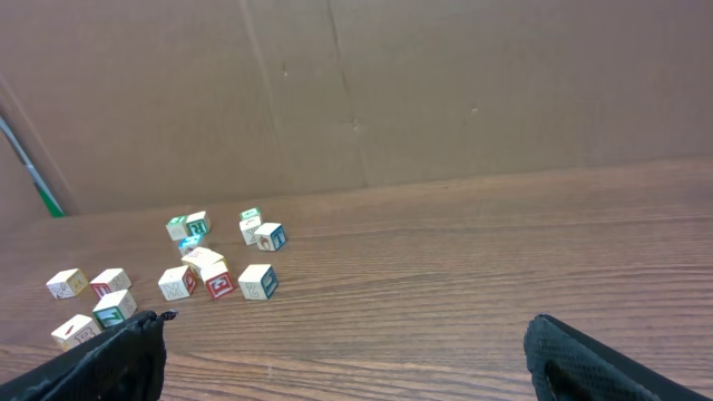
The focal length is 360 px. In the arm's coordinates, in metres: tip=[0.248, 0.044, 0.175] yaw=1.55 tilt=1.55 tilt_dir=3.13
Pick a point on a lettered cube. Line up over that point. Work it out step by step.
Lettered cube: pixel (80, 329)
Where the gripper would land: below the image
Error right in the image ≈ -0.344 m
Error up in the image ≈ 0.220 m
Image right, in the arm's axes = (cos(yaw), sin(yaw)) = (cos(1.55), sin(1.55)) = (0.021, 1.000)
Image up, in the arm's axes = (-sin(yaw), cos(yaw)) = (-1.000, 0.021)
Move = error right × image right + error up × image up = -0.344 × (0.021, 1.000) + 0.220 × (-1.000, 0.021) = (-0.227, -0.339) m
New position = tip + move = (0.248, 0.044) + (-0.227, -0.339) = (0.021, -0.295) m
Distance to move = √((-0.227)² + (-0.339)²) = 0.408 m
Lined up already (within 0.02 m)? 0.408 ≥ 0.02, so no
